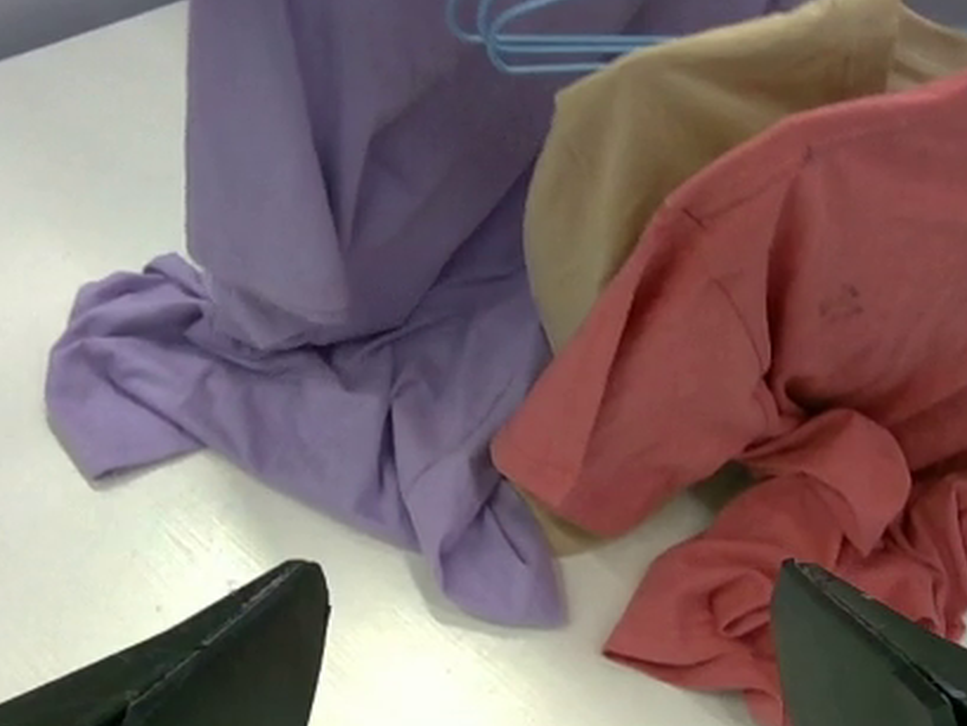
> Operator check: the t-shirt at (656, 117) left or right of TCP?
Right.
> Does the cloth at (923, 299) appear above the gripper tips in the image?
Yes.
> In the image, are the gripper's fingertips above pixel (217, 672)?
Yes.
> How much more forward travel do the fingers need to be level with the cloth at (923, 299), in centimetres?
Approx. 26.9cm.
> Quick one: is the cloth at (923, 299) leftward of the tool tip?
No.
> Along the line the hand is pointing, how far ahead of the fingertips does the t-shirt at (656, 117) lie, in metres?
Approx. 0.252m.
